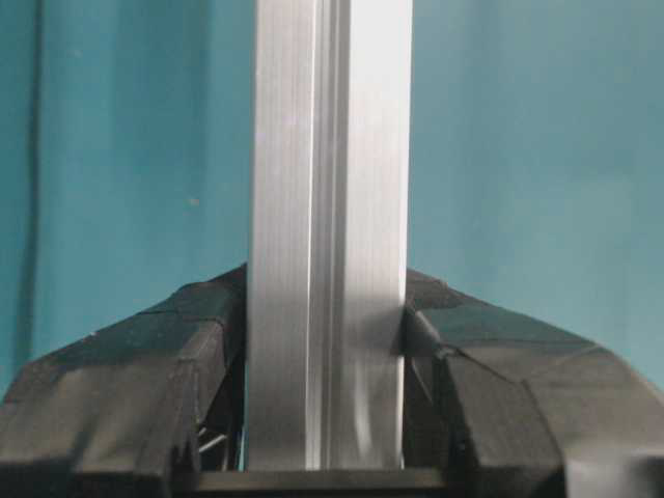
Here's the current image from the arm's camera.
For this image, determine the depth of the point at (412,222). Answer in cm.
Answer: ~37.5 cm
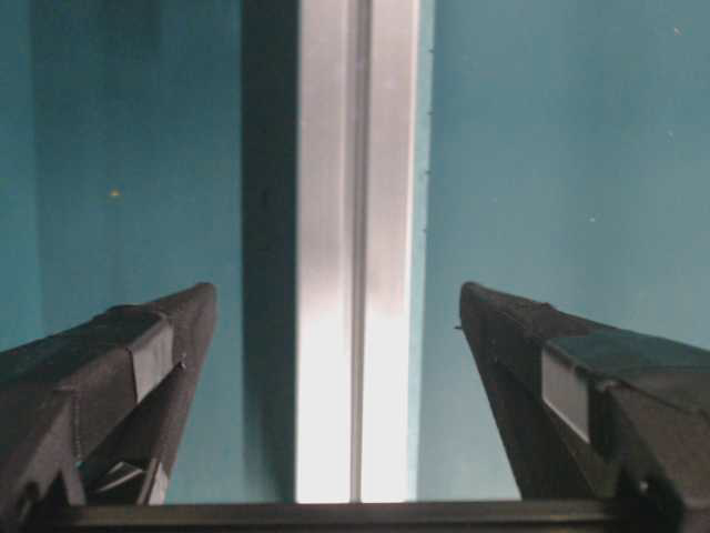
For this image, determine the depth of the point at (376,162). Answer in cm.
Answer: ~19.1 cm
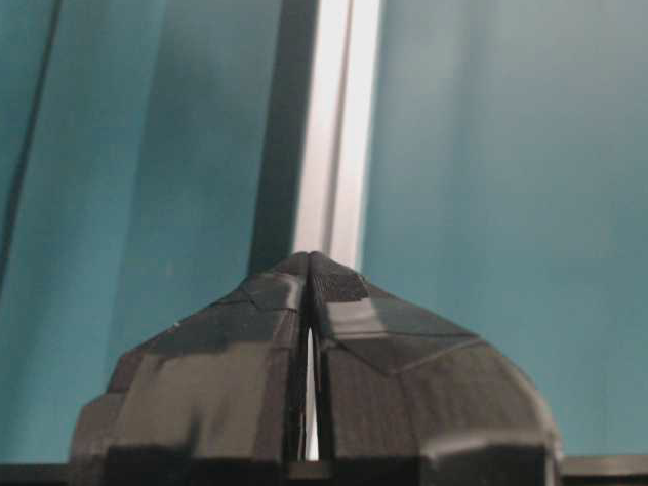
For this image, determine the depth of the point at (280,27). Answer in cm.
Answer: ~39.7 cm
